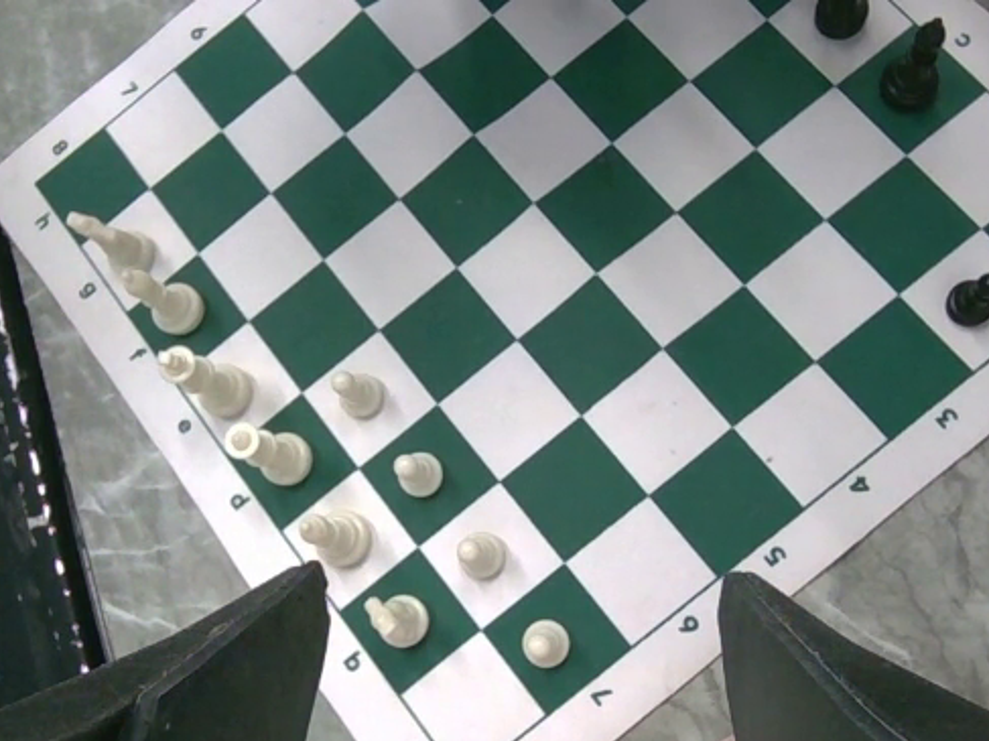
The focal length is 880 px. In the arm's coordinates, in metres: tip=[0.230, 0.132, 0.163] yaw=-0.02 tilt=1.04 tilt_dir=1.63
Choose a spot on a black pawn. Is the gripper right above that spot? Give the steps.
Black pawn: pixel (969, 305)
Going straight down, the gripper lands at: (600, 614)
Error right in the picture ≈ 0.125 m
Error up in the picture ≈ 0.101 m
Picture right, in the arm's axes = (cos(yaw), sin(yaw)) = (cos(-0.02), sin(-0.02)) = (1.000, -0.020)
Picture up, in the arm's axes = (-sin(yaw), cos(yaw)) = (0.020, 1.000)
Move = error right × picture right + error up × picture up = 0.125 × (1.000, -0.020) + 0.101 × (0.020, 1.000) = (0.127, 0.099) m
New position = tip + move = (0.230, 0.132) + (0.127, 0.099) = (0.357, 0.231) m
Length of the move = √(0.127² + 0.099²) = 0.161 m
Lined up (within 0.02 m)? 0.161 ≥ 0.02, so no
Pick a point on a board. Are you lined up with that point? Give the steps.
Board: pixel (581, 212)
Going straight down, the gripper lands at: (600, 614)
Error right in the picture ≈ -0.005 m
Error up in the picture ≈ 0.146 m
Picture right, in the arm's axes = (cos(yaw), sin(yaw)) = (cos(-0.02), sin(-0.02)) = (1.000, -0.020)
Picture up, in the arm's axes = (-sin(yaw), cos(yaw)) = (0.020, 1.000)
Move = error right × picture right + error up × picture up = -0.005 × (1.000, -0.020) + 0.146 × (0.020, 1.000) = (-0.002, 0.146) m
New position = tip + move = (0.230, 0.132) + (-0.002, 0.146) = (0.228, 0.278) m
Length of the move = √((-0.002)² + 0.146²) = 0.146 m
Lined up (within 0.02 m)? 0.146 ≥ 0.02, so no
